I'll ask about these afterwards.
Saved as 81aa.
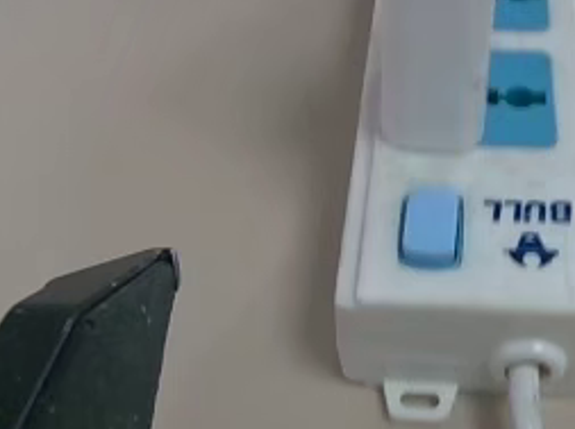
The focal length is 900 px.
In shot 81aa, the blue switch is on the right.
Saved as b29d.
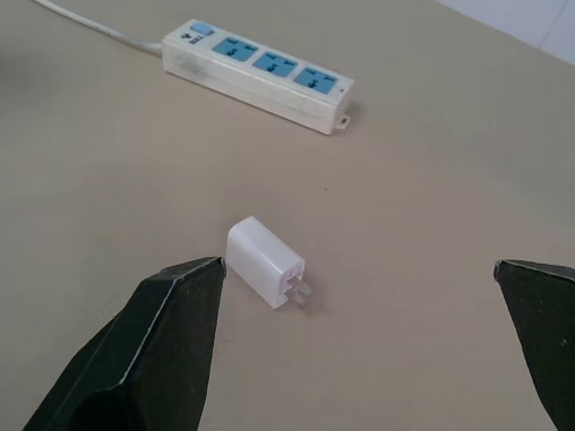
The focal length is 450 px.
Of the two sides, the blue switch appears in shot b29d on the left.
